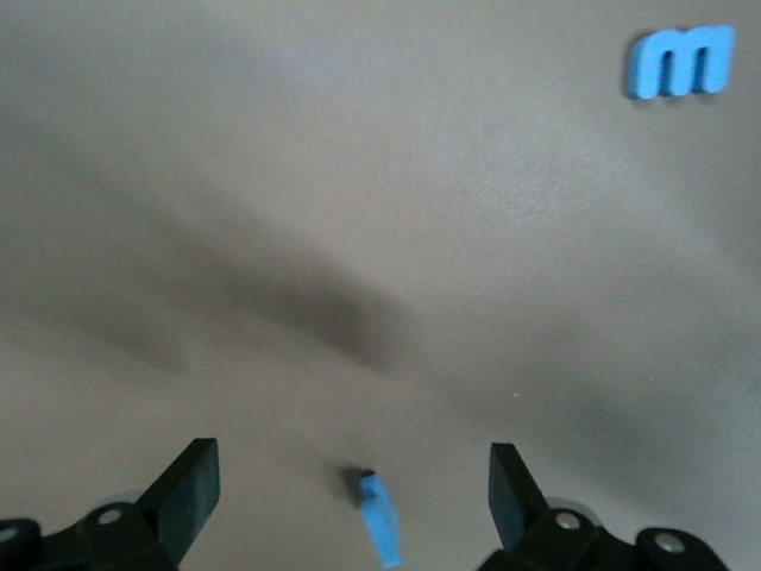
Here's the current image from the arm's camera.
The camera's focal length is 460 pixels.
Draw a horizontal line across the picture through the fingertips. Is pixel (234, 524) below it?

Yes.

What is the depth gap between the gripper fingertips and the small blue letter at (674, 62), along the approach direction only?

Counting only the direction the gripper points, the small blue letter at (674, 62) is ahead of the jaw tips by 1.1 inches.

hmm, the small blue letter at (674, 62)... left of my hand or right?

In the photo, the small blue letter at (674, 62) is found to the right of the gripper.

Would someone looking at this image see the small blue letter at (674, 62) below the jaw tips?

No.

